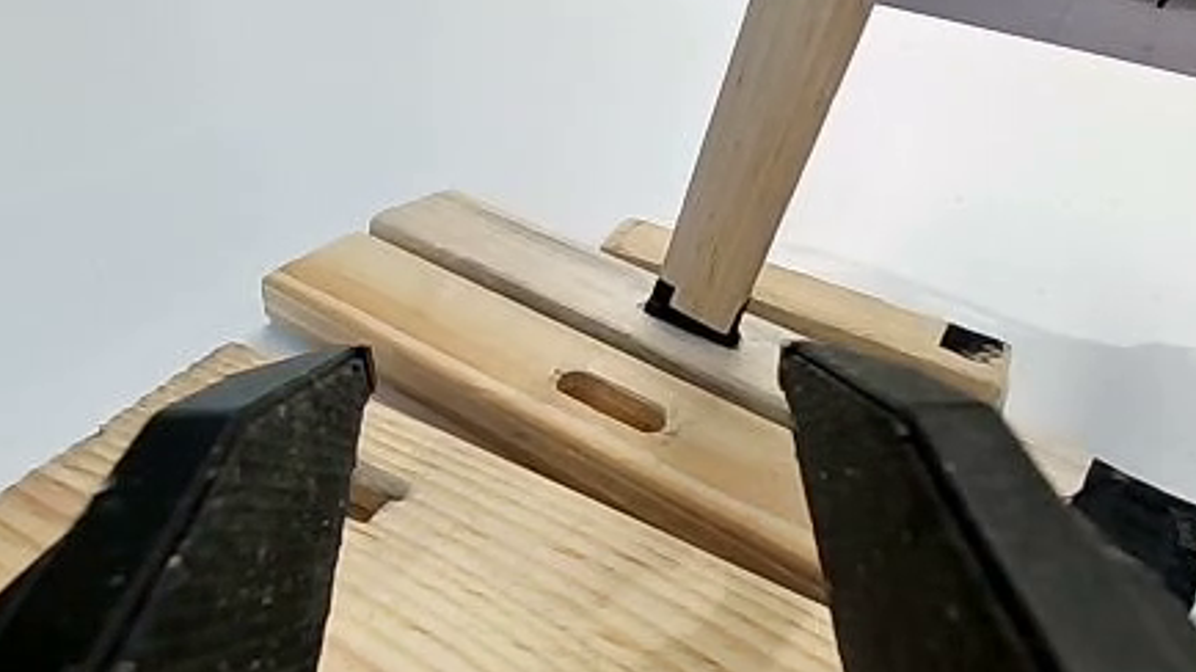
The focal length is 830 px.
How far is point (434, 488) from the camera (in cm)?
18.1
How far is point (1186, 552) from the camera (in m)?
0.20
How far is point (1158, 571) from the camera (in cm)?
19.5
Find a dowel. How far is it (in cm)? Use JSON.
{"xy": [806, 59], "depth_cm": 18.3}
